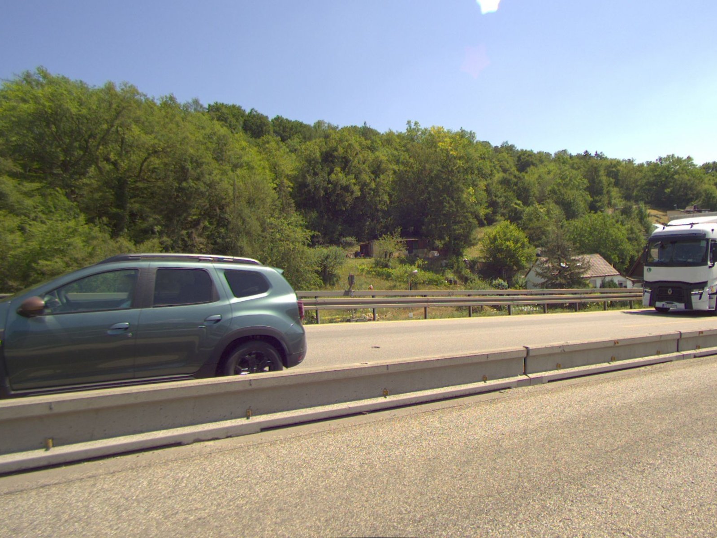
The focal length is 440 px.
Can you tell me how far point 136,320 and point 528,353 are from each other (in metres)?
4.89

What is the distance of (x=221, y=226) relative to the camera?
58.5 meters

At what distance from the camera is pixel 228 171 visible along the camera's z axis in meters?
55.7

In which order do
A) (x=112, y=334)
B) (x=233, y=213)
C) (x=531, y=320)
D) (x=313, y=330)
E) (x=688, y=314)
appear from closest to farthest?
(x=112, y=334), (x=313, y=330), (x=531, y=320), (x=688, y=314), (x=233, y=213)

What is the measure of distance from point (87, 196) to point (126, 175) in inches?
179

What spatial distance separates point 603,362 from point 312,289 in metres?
4.71

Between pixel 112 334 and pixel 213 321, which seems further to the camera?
pixel 213 321

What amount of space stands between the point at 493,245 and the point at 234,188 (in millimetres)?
39655

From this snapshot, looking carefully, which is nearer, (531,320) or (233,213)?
(531,320)

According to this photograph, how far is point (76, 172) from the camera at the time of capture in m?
55.5

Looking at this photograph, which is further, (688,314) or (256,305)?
(688,314)

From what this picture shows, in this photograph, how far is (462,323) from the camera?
1244 cm

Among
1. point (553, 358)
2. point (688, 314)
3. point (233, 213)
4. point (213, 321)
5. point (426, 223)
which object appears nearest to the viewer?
point (213, 321)

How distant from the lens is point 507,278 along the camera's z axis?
2732 inches

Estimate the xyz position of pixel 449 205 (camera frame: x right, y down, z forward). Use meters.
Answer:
(14.52, -9.79, 69.75)

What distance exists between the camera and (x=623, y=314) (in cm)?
1514

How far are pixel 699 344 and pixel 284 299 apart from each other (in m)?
8.08

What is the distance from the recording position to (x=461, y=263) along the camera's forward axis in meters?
70.8

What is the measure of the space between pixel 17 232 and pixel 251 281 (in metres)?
41.7

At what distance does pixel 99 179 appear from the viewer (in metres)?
51.1

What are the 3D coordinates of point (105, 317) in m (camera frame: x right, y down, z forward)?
(-2.46, 0.45, 4.44)

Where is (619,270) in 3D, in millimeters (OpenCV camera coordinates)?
(43548, 143, 71502)

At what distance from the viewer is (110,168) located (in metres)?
51.9
